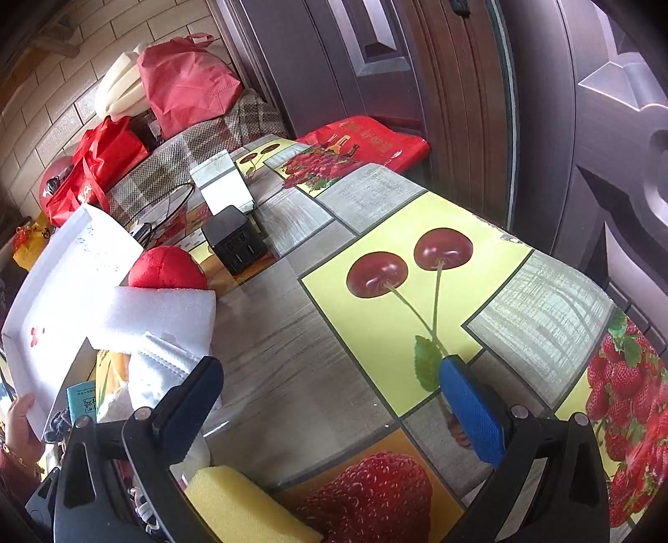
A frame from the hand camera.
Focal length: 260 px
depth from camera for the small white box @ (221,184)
about 28.7 cm

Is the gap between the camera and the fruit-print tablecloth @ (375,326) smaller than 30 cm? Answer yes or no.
yes

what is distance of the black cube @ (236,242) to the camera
about 20.4 cm

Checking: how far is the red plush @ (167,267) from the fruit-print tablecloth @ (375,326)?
about 14.8 cm

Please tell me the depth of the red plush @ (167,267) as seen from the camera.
about 15.9 cm

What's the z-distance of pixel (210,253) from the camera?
about 26.2 cm

